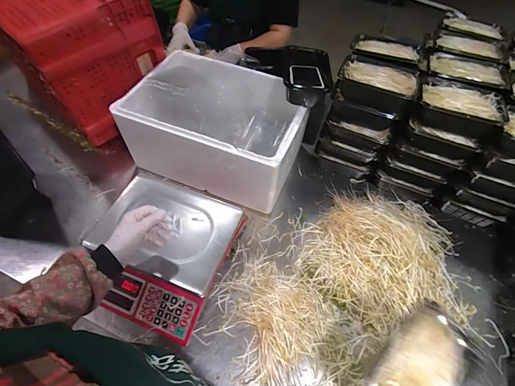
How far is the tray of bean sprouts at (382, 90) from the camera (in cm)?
73.0
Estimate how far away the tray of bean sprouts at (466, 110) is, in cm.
69.1
